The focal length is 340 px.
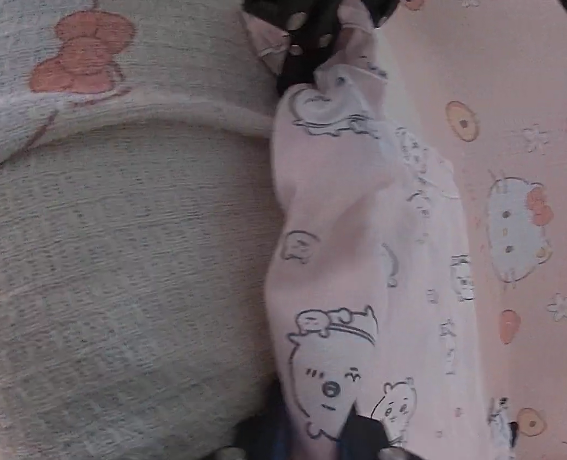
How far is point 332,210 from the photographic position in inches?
4.35

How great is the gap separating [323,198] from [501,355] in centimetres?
53.7

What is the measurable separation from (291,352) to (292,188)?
53 mm

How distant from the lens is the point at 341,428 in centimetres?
8.0

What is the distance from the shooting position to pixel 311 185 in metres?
0.112

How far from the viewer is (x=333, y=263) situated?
0.102 meters

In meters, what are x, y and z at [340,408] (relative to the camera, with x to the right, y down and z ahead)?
(0.016, 0.049, 0.083)

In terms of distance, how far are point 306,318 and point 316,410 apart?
2.6 centimetres

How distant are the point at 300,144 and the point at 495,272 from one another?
498 millimetres

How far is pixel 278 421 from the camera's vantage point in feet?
0.262

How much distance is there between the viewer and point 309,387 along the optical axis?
0.281 ft

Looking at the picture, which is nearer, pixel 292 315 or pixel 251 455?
pixel 251 455

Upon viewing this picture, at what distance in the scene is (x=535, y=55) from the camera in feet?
1.181

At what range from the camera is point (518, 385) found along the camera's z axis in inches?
16.92

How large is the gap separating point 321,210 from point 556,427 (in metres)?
0.628

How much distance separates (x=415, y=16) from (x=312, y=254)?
1.802 ft

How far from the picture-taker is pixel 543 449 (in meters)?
0.365

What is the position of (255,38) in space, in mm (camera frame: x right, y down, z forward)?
(-14, -88, 135)

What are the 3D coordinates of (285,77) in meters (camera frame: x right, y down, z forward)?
(0.000, -0.074, 0.151)
